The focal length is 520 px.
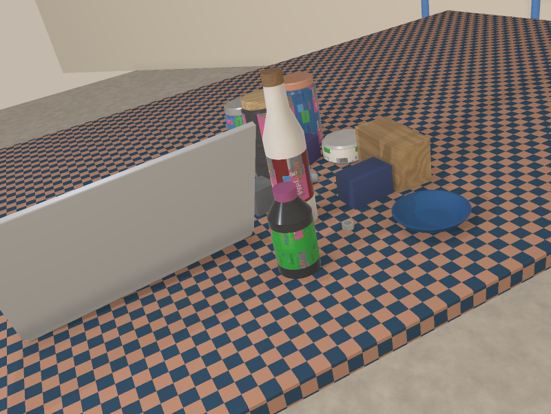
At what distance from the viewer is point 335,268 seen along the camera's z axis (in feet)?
2.240

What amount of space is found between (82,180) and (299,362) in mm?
730

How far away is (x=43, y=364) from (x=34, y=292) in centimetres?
9.0

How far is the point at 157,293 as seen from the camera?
706 mm

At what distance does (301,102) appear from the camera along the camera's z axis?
0.968 metres

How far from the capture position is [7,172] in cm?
122.4

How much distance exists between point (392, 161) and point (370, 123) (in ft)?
0.357

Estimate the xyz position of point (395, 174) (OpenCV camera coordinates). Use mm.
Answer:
(185, -50, 807)

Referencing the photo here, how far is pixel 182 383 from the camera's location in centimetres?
55.8

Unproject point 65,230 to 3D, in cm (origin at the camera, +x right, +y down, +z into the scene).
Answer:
(-22.9, 2.6, 57.0)

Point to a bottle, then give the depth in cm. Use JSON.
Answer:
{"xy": [285, 139], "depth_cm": 71.4}

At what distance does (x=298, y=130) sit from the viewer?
2.372 feet

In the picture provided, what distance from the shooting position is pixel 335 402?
1.319 meters

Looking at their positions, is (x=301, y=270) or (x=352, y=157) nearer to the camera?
(x=301, y=270)

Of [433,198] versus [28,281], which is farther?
[433,198]

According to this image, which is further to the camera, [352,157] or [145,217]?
[352,157]

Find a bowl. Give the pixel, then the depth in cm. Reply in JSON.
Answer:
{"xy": [431, 210], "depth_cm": 75.0}

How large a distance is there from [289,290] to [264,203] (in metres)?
0.207

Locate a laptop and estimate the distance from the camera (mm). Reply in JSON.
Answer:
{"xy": [125, 232], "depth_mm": 627}

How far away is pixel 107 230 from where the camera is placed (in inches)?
23.89
